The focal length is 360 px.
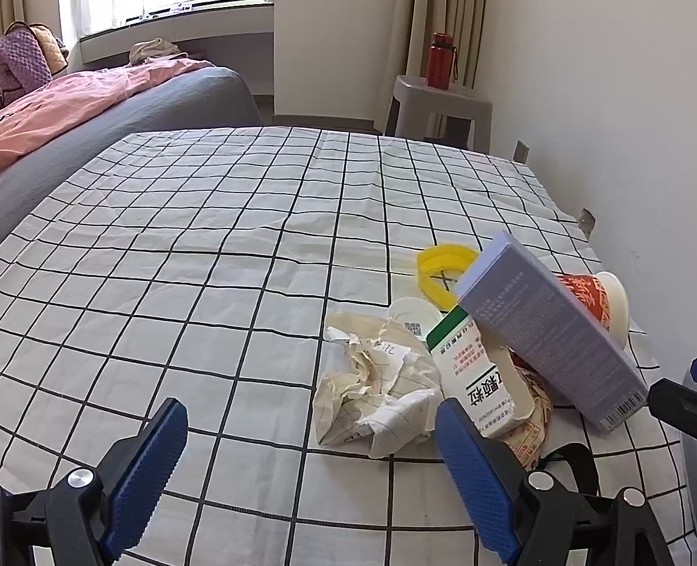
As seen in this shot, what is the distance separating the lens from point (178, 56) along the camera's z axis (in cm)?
166.1

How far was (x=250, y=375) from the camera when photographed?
0.205 metres

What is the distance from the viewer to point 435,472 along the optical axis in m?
0.171

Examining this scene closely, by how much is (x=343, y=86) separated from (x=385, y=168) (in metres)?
1.634

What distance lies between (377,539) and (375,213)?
29.1cm

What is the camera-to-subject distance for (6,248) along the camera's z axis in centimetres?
25.8

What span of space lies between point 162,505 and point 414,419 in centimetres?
13.0

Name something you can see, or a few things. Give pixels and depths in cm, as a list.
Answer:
- green-and-white carton (475, 380): 16.8 cm
- red bottle (439, 59): 93.5 cm
- long lilac box (545, 327): 17.2 cm
- yellow lid (440, 265): 30.1 cm
- red paper cup (594, 298): 20.2 cm
- checked bedsheet (191, 268): 27.4 cm

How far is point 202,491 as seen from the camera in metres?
0.147

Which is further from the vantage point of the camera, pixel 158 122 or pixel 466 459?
pixel 158 122

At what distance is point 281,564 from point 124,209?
372mm

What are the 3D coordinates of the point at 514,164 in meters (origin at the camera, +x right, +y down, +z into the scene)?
(0.287, -0.207, 0.557)

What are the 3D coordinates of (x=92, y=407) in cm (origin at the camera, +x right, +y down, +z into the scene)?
(-15.4, 7.3, 16.9)

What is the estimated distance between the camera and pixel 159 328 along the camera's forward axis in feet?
0.733

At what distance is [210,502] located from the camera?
0.470 feet

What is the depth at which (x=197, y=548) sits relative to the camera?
124mm

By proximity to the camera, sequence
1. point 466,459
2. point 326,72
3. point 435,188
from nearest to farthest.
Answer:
point 466,459 → point 435,188 → point 326,72

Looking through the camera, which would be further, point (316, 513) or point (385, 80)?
point (385, 80)
